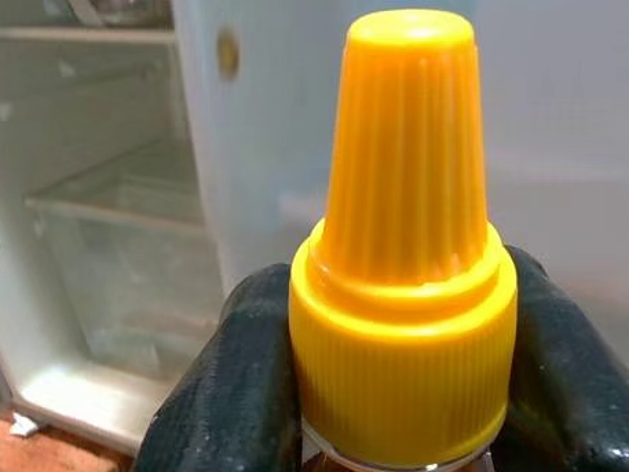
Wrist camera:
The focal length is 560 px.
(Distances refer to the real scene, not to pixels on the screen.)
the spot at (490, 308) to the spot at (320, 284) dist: 0.8in
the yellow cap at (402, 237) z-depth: 2.3in
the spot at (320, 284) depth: 2.5in
